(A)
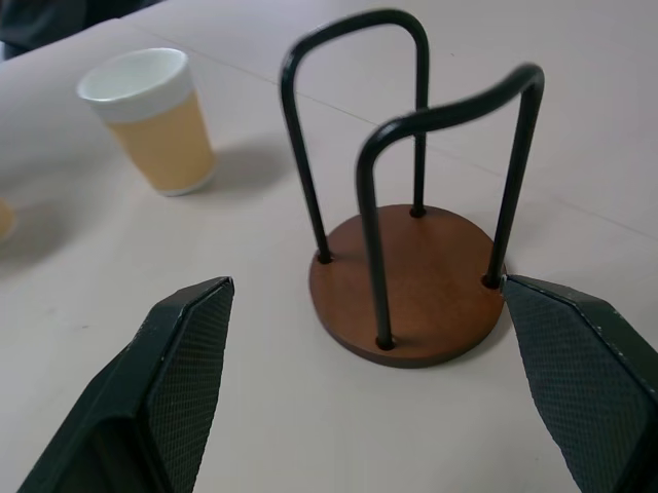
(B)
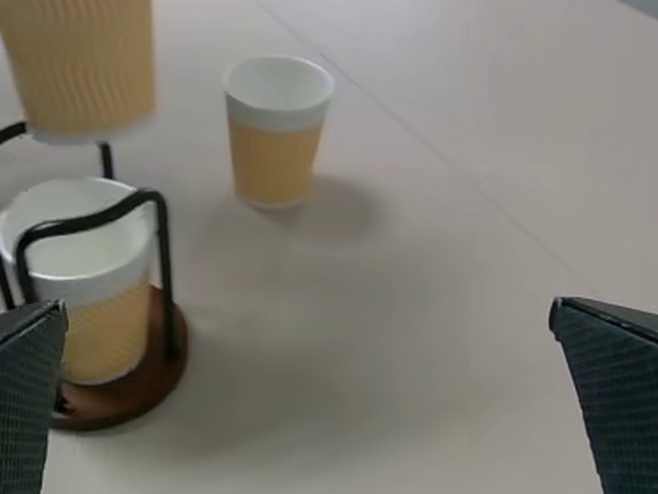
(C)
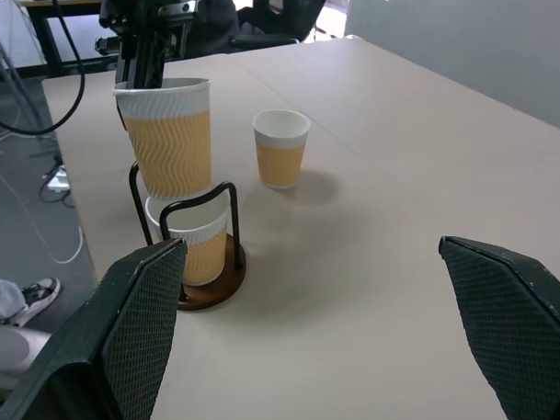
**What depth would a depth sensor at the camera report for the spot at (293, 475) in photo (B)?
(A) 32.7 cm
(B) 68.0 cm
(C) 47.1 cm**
A

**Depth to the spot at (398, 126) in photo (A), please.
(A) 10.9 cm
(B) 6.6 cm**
A

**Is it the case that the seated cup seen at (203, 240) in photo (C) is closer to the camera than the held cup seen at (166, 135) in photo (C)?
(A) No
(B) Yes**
A

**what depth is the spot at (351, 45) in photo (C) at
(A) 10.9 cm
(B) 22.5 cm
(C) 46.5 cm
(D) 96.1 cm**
D

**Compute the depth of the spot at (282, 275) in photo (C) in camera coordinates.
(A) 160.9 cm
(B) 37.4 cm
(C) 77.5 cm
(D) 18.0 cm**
B

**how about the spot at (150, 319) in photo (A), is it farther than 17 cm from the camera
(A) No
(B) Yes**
A

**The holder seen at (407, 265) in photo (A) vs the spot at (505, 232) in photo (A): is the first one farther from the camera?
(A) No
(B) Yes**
B

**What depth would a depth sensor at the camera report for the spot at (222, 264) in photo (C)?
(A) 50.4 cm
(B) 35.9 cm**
B

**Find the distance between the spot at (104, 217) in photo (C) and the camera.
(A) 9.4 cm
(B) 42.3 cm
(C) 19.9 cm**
B

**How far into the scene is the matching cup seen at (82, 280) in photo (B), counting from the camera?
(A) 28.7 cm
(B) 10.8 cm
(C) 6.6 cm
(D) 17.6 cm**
A

